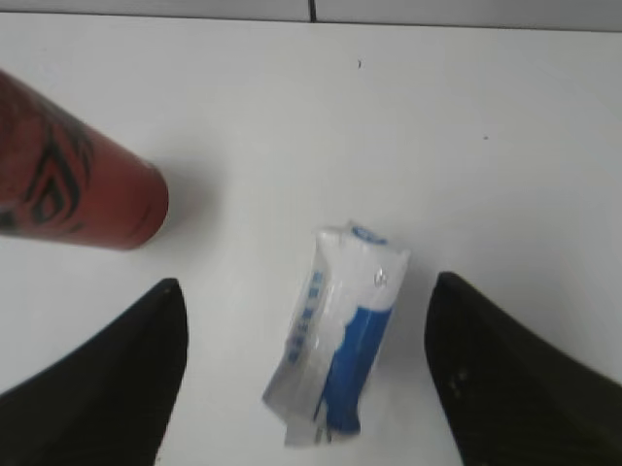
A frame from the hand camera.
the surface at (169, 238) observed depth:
28 cm
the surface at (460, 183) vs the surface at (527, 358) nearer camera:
the surface at (527, 358)
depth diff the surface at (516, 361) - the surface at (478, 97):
-19 cm
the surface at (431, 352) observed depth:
12 cm
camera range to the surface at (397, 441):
24 cm
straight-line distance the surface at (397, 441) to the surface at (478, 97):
19 cm
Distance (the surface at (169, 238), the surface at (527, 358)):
23 cm
